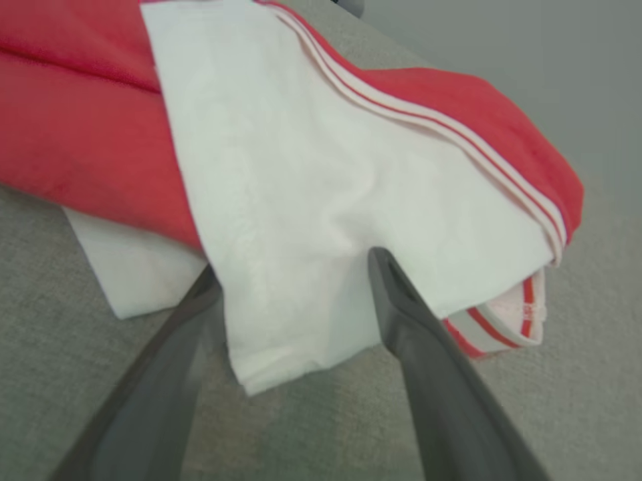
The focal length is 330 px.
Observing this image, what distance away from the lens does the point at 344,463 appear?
116mm

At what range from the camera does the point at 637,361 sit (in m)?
0.213

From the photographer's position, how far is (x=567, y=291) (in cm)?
20.5

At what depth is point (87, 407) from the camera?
0.300 ft

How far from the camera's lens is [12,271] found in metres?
0.094

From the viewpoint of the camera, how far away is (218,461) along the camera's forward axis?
101 mm

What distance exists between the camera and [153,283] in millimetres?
106

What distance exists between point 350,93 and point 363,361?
0.112 metres

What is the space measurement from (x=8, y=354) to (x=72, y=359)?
0.055 ft

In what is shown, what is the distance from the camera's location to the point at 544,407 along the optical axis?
163mm

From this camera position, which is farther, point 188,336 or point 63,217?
point 63,217

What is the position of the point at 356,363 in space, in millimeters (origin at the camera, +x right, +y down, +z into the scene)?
(14, 48, 130)

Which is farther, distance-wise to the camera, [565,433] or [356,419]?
[565,433]

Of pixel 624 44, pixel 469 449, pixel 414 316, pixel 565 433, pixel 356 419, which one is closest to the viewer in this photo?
pixel 469 449

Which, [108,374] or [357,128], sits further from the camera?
[357,128]

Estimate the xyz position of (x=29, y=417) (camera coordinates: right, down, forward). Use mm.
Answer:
(-81, 50, 85)

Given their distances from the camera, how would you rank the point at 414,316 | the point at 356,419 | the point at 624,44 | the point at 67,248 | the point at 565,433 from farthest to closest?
1. the point at 624,44
2. the point at 565,433
3. the point at 356,419
4. the point at 67,248
5. the point at 414,316

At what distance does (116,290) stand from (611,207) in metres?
0.367

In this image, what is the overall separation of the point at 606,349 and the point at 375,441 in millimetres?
174

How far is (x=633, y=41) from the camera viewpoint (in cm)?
38.8

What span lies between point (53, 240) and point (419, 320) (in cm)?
11.4

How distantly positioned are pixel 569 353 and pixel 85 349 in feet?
0.758

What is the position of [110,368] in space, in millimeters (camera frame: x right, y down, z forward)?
(-64, 39, 96)
